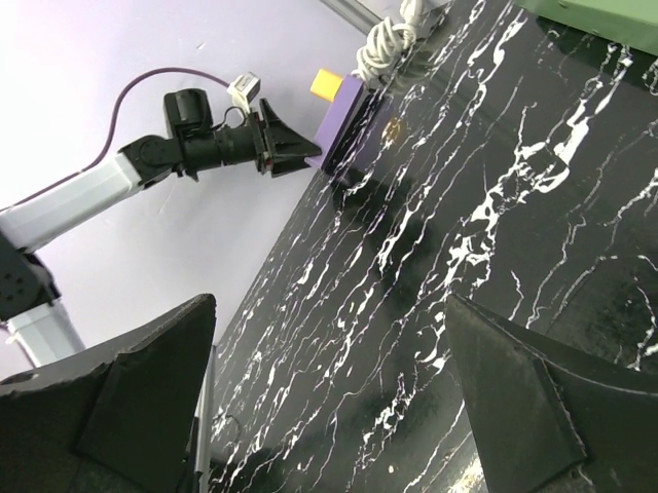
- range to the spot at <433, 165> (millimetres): 381
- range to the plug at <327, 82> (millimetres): 666
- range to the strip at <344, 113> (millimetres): 651
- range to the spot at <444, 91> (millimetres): 431
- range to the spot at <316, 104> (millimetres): 757
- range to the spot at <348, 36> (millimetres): 729
